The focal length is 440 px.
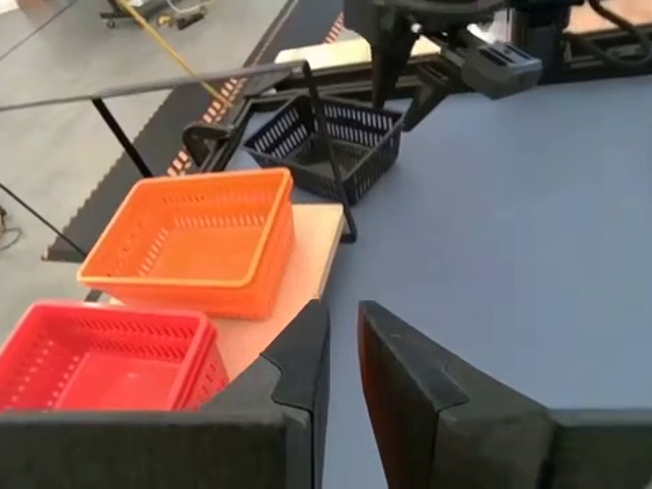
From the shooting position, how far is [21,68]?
3.601 m

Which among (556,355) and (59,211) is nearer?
(556,355)

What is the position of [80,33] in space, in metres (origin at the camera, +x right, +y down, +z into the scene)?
(-2.171, -1.872, 3.757)

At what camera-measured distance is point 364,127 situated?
0.502 m

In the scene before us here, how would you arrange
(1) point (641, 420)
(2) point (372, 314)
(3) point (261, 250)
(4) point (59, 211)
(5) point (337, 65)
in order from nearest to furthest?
1. (1) point (641, 420)
2. (2) point (372, 314)
3. (3) point (261, 250)
4. (5) point (337, 65)
5. (4) point (59, 211)

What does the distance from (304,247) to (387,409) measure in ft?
0.988

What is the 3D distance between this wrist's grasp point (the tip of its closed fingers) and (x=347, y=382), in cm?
24.2

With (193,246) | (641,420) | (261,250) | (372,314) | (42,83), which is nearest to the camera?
(641,420)

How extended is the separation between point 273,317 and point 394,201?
182 millimetres

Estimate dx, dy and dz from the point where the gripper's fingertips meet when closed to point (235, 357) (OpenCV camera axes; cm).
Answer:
(-7.1, 6.3, 21.0)

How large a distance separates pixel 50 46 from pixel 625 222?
467.2cm

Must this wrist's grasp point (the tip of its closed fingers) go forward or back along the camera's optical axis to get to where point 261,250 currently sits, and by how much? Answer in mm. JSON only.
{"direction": "forward", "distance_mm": 193}

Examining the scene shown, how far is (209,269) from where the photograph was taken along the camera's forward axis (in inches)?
14.77

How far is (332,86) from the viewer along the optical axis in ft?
2.015

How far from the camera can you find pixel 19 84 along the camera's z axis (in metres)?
3.353

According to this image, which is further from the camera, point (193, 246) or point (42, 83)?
point (42, 83)

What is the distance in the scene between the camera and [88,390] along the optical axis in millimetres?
319

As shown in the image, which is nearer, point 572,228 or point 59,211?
point 572,228

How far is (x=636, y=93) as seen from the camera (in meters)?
0.467

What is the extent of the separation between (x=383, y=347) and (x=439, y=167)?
1.342ft

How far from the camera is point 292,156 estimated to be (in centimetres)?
53.0

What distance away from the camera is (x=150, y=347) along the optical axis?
31.6 centimetres

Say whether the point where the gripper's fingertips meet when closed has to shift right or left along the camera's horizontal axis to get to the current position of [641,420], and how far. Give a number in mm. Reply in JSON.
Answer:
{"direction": "right", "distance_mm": 21}

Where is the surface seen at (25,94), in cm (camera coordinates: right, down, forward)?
(-228.6, -114.2, 319.5)

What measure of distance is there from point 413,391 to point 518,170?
415mm

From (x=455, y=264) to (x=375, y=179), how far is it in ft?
0.443

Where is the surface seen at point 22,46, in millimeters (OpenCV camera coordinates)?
(-2856, -1862, 3954)
